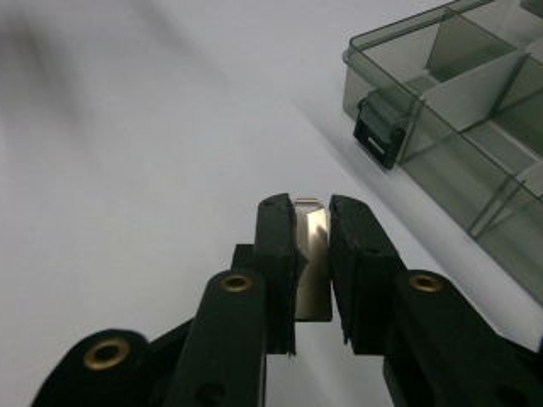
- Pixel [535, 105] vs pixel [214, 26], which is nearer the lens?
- Pixel [535, 105] is closer.
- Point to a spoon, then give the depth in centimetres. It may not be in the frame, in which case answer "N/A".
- N/A
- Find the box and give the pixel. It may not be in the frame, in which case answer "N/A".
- [516, 128]
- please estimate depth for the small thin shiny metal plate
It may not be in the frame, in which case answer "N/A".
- The depth is 9.3 centimetres.
